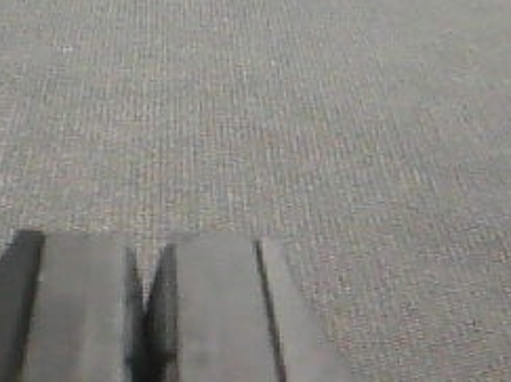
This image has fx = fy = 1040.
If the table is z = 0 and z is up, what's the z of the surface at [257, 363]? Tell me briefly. It's 137 millimeters up.
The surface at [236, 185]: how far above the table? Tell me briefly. It's 0 millimeters up.
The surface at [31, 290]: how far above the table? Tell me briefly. Its height is 134 millimeters.
